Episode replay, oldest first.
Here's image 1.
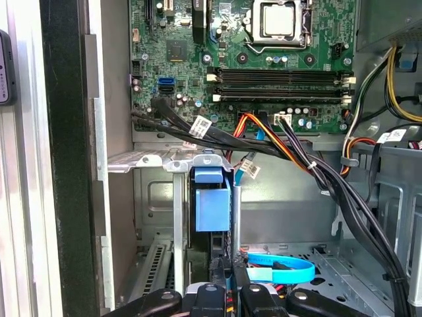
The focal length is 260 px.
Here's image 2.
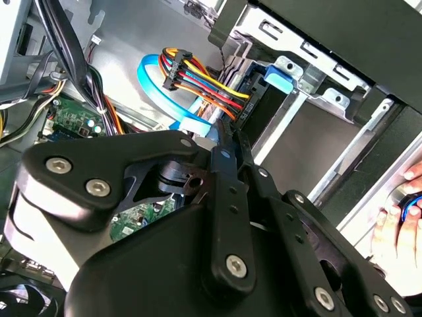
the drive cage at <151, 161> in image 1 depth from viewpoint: 15.1 centimetres
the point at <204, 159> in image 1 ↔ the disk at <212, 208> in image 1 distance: 3.1 centimetres
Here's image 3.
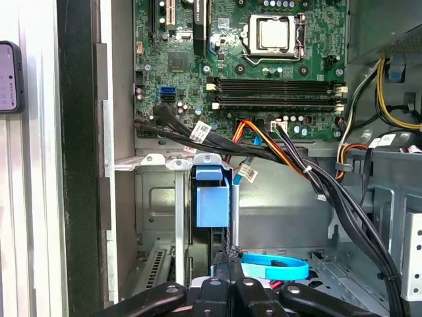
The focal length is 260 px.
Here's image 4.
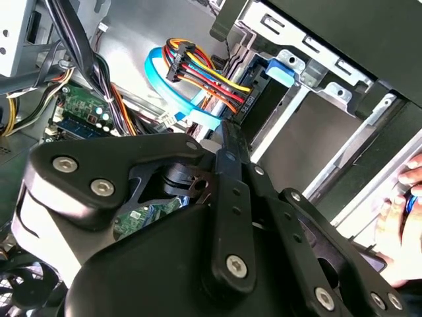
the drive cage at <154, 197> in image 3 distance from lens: 31.8 centimetres
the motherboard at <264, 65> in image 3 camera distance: 30.0 centimetres
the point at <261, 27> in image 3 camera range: 29.2 centimetres
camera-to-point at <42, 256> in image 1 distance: 32.0 centimetres
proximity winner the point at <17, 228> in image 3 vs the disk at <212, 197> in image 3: The disk at <212, 197> in image 3
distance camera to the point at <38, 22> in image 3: 29.8 centimetres
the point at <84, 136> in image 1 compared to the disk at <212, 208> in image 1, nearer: The point at <84, 136> in image 1
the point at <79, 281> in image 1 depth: 14.2 centimetres
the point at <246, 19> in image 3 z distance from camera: 29.5 centimetres
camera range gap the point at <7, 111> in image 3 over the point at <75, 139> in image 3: 15.2 centimetres
